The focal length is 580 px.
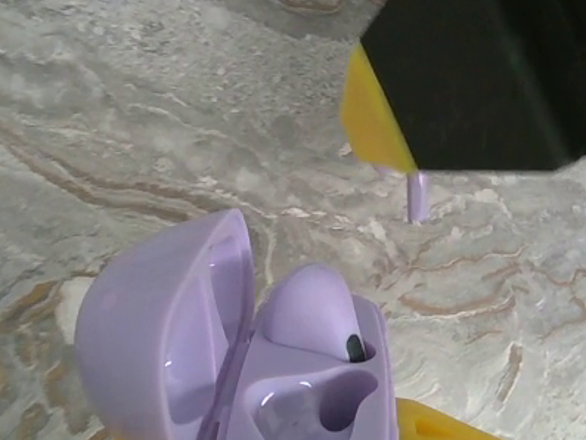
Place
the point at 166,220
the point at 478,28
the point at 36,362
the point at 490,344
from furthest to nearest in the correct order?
1. the point at 490,344
2. the point at 166,220
3. the point at 36,362
4. the point at 478,28

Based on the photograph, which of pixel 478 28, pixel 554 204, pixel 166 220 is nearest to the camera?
pixel 478 28

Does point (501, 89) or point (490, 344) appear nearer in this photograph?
point (501, 89)

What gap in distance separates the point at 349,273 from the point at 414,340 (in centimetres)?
3.2

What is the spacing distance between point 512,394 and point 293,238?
0.322 feet

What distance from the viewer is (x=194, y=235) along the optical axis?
0.247ft

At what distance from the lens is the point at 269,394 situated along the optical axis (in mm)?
70

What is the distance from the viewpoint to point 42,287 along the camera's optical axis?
0.16 meters

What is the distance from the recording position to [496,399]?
8.06 inches

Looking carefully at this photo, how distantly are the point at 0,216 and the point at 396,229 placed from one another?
0.442ft

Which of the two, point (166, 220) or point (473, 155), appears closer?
point (473, 155)

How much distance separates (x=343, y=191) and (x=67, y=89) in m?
0.10

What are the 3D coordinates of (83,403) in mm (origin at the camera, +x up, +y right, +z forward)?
(-50, -56, 156)

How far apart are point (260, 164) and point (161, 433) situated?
0.16 metres

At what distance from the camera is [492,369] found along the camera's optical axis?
20.9 centimetres

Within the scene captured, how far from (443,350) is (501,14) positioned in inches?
4.94

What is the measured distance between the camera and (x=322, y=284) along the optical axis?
8.0 cm

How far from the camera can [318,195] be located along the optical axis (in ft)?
0.70

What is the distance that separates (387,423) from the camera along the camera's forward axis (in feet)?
0.21

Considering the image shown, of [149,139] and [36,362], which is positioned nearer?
[36,362]

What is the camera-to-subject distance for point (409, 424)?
7.7 cm

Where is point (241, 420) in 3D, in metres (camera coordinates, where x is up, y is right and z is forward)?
(-0.022, -0.006, 0.065)

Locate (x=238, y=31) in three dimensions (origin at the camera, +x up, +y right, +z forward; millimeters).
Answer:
(76, -22, 233)
